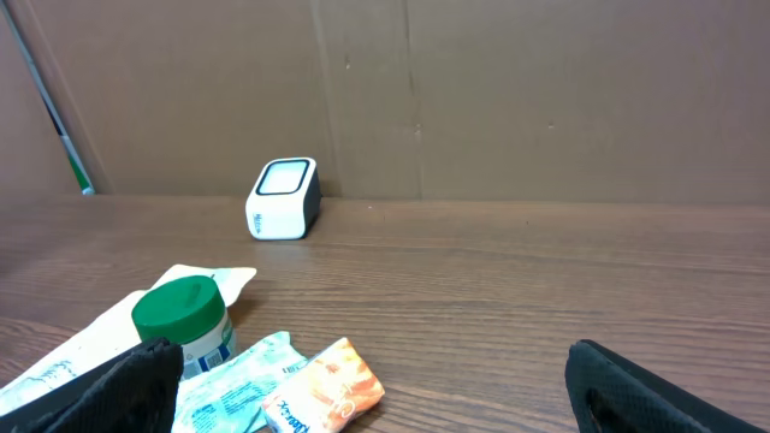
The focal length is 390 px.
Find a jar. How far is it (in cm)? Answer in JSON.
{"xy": [181, 312], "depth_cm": 29.8}
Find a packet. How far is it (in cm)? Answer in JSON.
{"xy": [332, 391], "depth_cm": 27.4}
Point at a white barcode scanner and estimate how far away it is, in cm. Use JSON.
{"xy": [284, 197], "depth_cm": 56.2}
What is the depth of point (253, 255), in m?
0.544
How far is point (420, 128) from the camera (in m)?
0.609
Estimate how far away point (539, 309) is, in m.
0.376
